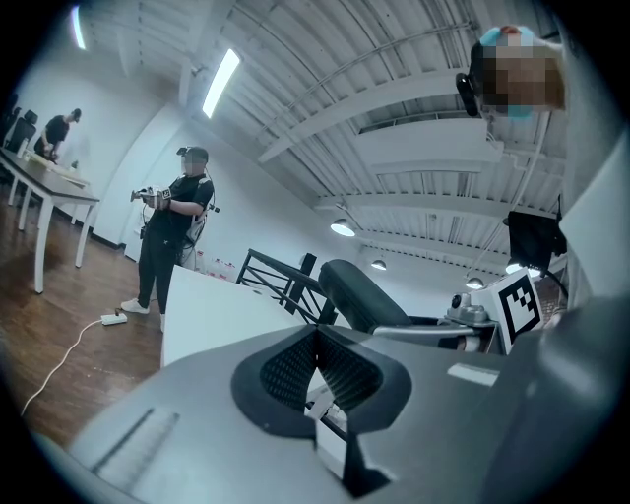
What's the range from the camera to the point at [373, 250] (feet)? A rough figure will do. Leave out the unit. 18
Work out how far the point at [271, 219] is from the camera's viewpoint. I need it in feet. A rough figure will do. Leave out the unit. 10
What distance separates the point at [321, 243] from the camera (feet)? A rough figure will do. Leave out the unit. 14
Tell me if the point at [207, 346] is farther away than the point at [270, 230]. no
